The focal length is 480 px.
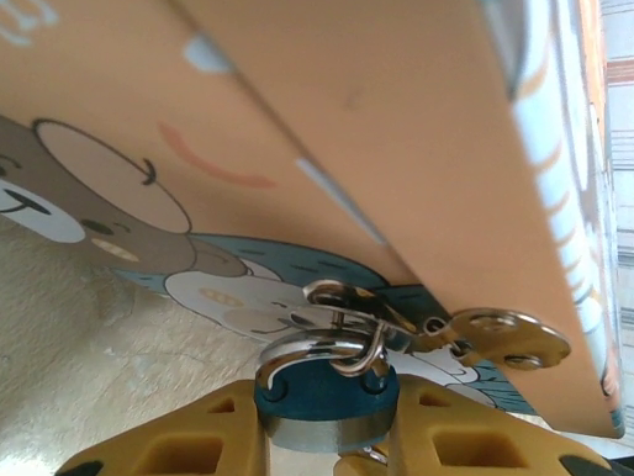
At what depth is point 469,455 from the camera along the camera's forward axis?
7.3 centimetres

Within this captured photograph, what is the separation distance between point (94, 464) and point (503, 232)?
0.06 metres

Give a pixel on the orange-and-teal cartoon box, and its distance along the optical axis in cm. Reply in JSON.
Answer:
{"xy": [338, 95], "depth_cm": 3.5}

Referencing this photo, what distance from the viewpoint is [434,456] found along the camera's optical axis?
0.06 m

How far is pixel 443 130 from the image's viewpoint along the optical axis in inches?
1.41

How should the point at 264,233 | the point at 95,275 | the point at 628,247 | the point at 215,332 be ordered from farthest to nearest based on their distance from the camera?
the point at 628,247 > the point at 215,332 > the point at 95,275 > the point at 264,233

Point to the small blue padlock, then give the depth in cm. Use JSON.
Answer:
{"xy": [326, 397], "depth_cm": 7.7}

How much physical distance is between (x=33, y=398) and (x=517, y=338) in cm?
9.0

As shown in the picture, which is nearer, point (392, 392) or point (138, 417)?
point (392, 392)

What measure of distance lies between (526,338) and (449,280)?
1.5 centimetres

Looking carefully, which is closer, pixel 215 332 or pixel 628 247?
pixel 215 332

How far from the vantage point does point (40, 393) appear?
0.10 meters

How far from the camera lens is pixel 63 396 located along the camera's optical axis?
99mm

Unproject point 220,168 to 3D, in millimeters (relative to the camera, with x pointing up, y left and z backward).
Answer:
(7, 9, -47)

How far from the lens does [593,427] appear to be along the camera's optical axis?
9.5 centimetres

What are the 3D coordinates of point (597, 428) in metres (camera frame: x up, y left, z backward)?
(-0.038, -0.056, -0.095)

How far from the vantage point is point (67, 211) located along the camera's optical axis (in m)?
0.07

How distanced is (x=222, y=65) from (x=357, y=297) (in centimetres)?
4.1

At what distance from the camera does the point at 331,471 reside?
182 millimetres
